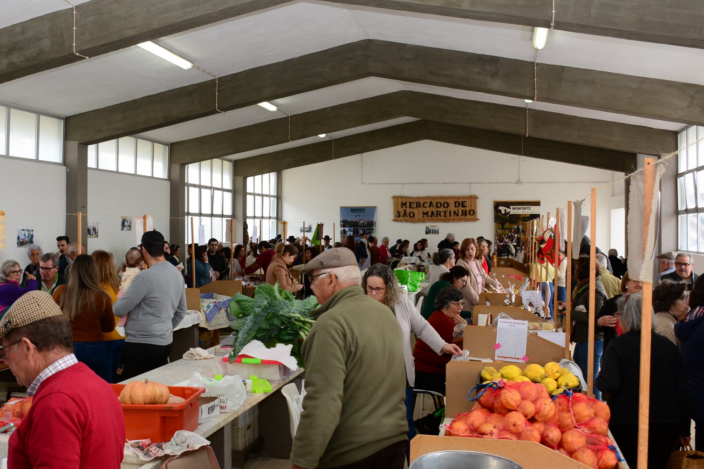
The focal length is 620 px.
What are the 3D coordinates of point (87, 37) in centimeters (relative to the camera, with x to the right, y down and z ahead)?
(-261, -195, 613)

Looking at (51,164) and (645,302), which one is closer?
(645,302)

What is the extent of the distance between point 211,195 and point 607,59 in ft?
33.2

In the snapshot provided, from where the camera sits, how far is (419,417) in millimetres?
5509

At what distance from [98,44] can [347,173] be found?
40.4ft

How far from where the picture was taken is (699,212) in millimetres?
10461

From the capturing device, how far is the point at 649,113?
8.33 m

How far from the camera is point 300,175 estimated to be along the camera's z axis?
733 inches

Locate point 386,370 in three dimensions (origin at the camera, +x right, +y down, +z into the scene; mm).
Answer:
(122, 484, 2219)

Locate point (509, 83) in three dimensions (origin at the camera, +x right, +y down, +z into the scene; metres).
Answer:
(2.12, -2.04, 8.56)

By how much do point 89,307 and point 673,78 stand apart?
7.52 metres

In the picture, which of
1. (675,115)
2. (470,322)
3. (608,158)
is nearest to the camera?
(470,322)

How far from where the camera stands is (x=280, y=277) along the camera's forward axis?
6780 millimetres

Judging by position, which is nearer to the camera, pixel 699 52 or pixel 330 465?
pixel 330 465

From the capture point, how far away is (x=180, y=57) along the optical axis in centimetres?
806

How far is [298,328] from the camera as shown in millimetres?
3039

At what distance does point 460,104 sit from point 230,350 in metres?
8.56

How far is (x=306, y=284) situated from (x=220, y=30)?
12.7ft

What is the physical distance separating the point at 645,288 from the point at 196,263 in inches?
342

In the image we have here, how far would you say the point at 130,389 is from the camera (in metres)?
2.70

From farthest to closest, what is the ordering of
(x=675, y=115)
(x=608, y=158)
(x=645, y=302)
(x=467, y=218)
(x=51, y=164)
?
(x=467, y=218), (x=608, y=158), (x=51, y=164), (x=675, y=115), (x=645, y=302)

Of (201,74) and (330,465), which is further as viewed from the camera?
(201,74)

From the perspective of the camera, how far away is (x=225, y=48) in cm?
819
